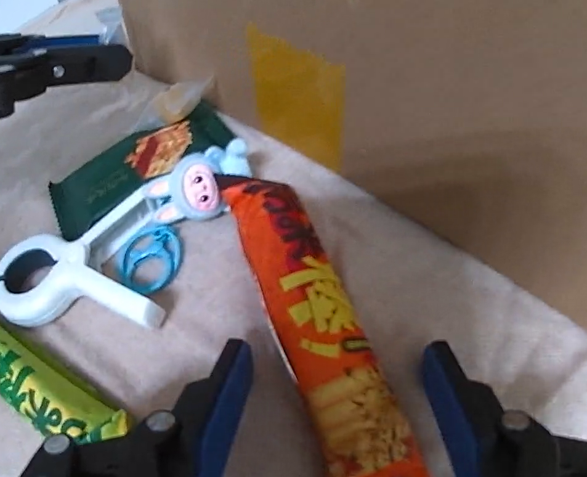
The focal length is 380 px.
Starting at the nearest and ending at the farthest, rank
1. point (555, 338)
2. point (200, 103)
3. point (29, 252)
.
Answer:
1. point (555, 338)
2. point (29, 252)
3. point (200, 103)

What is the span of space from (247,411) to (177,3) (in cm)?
15.5

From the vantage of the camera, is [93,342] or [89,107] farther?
[89,107]

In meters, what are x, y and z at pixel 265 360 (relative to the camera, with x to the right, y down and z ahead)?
(-0.010, 0.039, 0.116)

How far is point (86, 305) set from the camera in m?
0.13

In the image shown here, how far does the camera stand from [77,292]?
12.4 cm

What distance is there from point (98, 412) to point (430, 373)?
0.11m

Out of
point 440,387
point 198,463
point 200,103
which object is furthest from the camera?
point 200,103

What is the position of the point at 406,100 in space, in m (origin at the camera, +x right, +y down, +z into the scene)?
(0.029, -0.037, 0.092)

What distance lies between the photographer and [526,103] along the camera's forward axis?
0.07 metres

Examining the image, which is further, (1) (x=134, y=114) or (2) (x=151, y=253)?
(1) (x=134, y=114)

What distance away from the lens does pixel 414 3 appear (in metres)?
0.07

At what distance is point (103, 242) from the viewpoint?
0.14m

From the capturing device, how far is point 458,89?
0.256ft

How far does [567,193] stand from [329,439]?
90 millimetres

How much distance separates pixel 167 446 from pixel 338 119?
0.10 meters

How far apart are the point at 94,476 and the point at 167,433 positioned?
2.1 centimetres

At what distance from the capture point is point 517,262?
0.10m

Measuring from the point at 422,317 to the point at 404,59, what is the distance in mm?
81

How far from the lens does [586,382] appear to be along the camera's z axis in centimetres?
9.6

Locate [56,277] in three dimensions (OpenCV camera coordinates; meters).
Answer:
(-0.091, 0.014, 0.123)

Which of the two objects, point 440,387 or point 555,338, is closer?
point 440,387

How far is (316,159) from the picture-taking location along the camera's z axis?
140 millimetres
